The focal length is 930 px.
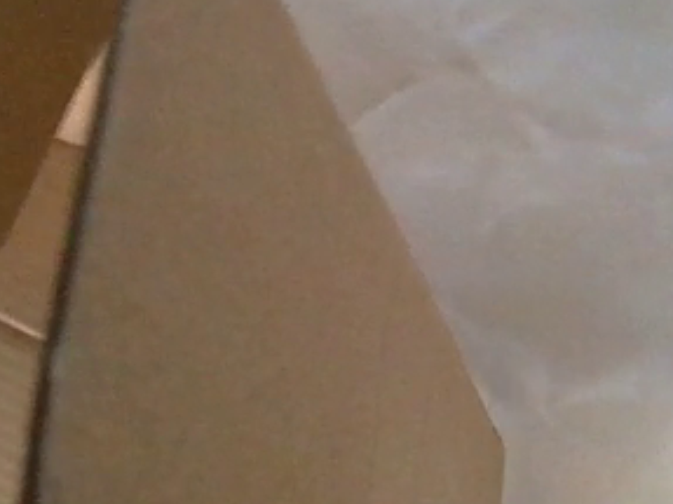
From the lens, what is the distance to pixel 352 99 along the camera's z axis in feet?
0.691

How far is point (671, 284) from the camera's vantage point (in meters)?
0.176

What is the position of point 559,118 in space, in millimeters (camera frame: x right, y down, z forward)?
(46, -28, 191)

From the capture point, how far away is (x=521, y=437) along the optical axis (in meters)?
0.181

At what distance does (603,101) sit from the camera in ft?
0.617

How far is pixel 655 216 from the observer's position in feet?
0.589

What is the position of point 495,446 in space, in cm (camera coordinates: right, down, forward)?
(3.0, 3.6, 17.2)

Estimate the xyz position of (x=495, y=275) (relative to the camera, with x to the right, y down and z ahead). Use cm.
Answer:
(3.3, 0.5, 19.0)

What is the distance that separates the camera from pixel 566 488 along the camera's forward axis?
0.577 ft

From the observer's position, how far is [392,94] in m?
0.207

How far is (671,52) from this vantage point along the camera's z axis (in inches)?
7.28

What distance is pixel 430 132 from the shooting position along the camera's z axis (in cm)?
20.2
